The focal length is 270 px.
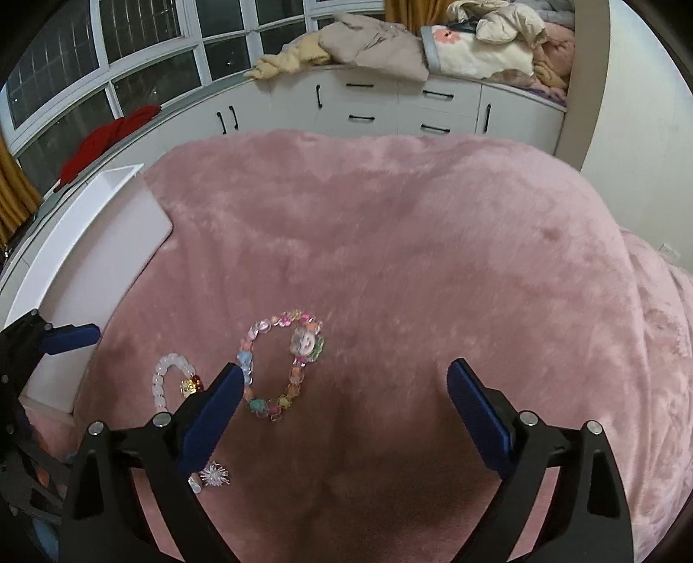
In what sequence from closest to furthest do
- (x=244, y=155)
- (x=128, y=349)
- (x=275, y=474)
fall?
1. (x=275, y=474)
2. (x=128, y=349)
3. (x=244, y=155)

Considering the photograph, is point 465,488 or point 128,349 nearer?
point 465,488

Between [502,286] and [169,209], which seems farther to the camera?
[169,209]

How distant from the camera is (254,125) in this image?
114.6 cm

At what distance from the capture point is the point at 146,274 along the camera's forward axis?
0.243 m

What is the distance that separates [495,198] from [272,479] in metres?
0.256

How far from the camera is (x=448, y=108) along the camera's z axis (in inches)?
34.46

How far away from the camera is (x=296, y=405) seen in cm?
15.8

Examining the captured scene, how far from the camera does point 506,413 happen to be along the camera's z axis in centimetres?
6.9

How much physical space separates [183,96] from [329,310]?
189.0cm

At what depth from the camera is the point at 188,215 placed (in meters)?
0.275

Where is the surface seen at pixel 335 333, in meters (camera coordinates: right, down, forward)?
(-0.007, 0.031, 0.177)

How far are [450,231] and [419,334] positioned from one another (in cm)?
8.0

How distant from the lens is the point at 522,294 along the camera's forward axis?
0.433 ft

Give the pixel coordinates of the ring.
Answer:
(215, 474)

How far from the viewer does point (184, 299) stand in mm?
217

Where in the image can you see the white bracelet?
(167,381)

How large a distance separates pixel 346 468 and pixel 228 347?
0.126m

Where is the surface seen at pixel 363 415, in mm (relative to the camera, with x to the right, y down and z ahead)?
(10, 72, 137)
